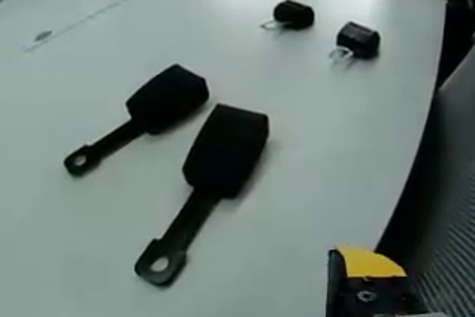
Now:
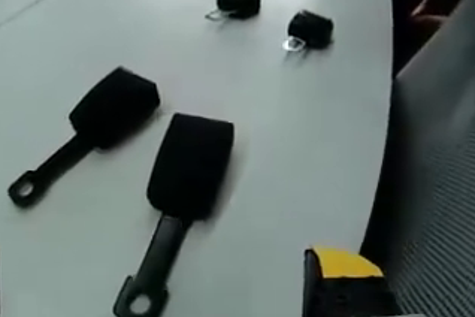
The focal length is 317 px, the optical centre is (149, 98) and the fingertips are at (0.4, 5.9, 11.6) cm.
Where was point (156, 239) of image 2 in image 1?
[184, 210]
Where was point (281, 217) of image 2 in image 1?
[306, 203]
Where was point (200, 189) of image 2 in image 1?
[232, 170]
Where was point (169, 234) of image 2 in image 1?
[198, 206]
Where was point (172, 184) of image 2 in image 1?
[206, 164]
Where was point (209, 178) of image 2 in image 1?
[241, 162]
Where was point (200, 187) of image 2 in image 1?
[232, 169]
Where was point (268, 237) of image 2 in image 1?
[294, 218]
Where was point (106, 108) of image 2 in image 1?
[159, 98]
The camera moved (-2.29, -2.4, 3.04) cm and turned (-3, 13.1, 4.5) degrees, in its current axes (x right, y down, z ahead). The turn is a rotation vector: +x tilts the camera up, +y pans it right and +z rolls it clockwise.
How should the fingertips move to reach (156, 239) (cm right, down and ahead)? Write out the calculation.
Match in image 1: (184, 210)
Lens distortion: too large to triangulate
Depth ~ 19.8 cm
Right of the camera ~ 0.5 cm
Down from the camera ~ 9.5 cm
From the fingertips = (right, down, depth) - fingertips = (0.5, 9.5, 19.8) - (0.4, 5.9, 11.6) = (0.1, 3.6, 8.2) cm
Is that point where the fingertips would close? no
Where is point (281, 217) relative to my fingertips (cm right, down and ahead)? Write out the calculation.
Match in image 1: (306, 203)
Lens distortion: too large to triangulate
Depth ~ 20.0 cm
Right of the camera ~ 9.4 cm
Down from the camera ~ 8.5 cm
From the fingertips = (right, down, depth) - fingertips = (9.4, 8.5, 20.0) - (0.4, 5.9, 11.6) = (9.0, 2.6, 8.4) cm
Is that point where the fingertips would close? no
